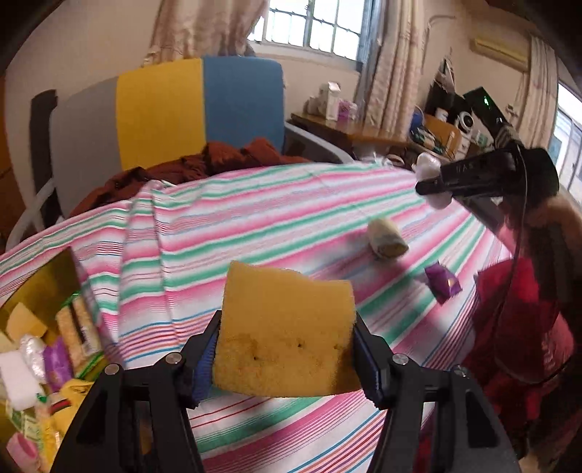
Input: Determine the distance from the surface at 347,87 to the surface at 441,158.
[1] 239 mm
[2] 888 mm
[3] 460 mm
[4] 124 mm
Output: [2]
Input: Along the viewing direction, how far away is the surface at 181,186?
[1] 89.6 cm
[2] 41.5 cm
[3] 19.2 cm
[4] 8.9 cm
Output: [2]
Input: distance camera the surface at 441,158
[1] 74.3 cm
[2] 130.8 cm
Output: [2]
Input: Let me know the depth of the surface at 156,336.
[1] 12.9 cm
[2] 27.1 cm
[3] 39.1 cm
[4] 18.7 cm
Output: [4]
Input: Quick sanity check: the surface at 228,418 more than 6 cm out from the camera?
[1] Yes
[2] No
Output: [1]
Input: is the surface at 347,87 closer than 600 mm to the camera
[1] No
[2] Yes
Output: [1]
